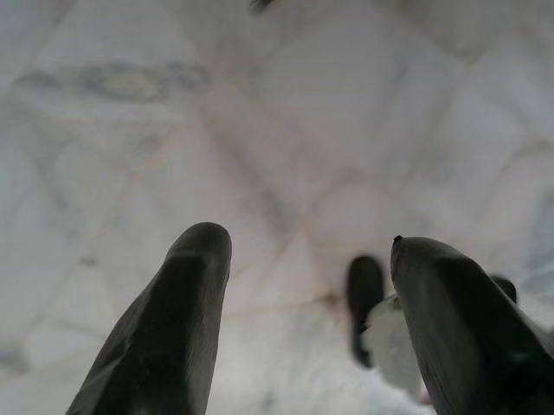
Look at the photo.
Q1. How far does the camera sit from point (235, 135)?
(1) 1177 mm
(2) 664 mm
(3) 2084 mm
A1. 2

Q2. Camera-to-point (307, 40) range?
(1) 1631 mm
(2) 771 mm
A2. 2

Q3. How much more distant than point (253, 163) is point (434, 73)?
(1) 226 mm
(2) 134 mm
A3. 2

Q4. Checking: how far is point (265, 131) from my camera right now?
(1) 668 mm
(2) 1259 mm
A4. 1

